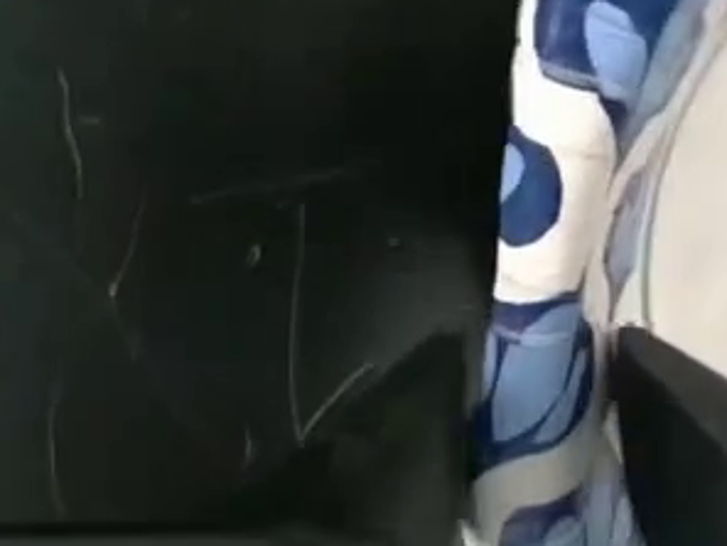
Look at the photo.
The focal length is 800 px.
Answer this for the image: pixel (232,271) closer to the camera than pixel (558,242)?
nope

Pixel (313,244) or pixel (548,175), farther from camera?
pixel (313,244)

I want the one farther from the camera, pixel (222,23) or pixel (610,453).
pixel (222,23)

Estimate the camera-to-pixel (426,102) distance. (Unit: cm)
12.3 centimetres

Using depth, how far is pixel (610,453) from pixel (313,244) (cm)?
5.9 centimetres

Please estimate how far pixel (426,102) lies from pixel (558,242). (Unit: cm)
4.8 centimetres

